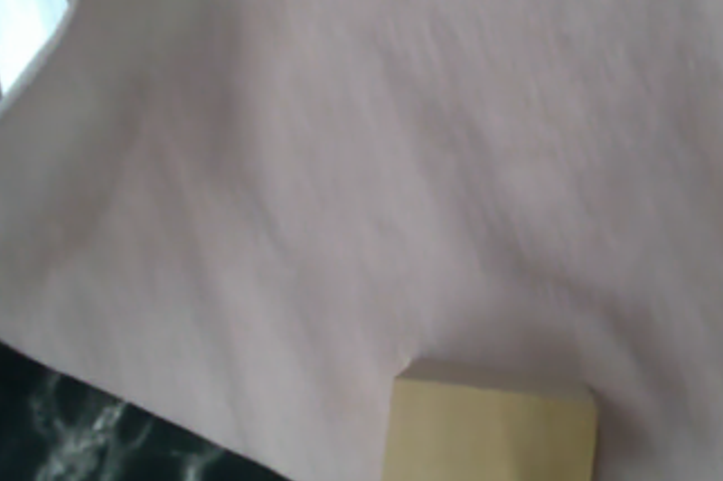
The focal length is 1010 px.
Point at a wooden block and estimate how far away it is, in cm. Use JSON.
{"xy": [491, 430], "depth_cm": 28.2}
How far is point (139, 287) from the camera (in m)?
0.344
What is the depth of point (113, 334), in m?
0.344
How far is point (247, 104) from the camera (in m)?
0.345
